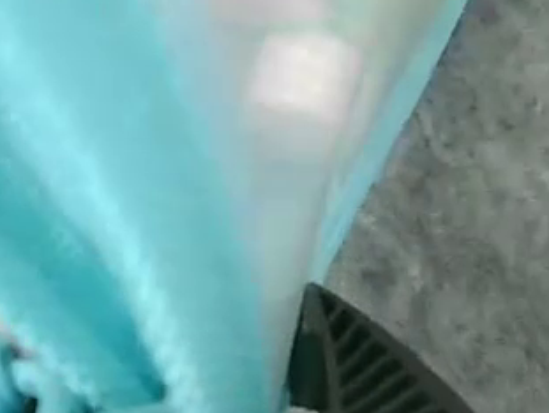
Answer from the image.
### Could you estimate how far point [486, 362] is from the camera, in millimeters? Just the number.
216

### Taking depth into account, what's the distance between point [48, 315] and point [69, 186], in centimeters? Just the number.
1.5

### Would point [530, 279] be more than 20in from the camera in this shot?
no

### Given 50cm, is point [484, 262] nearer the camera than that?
yes

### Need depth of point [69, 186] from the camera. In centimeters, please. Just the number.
8.8

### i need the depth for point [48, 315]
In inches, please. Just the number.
3.5

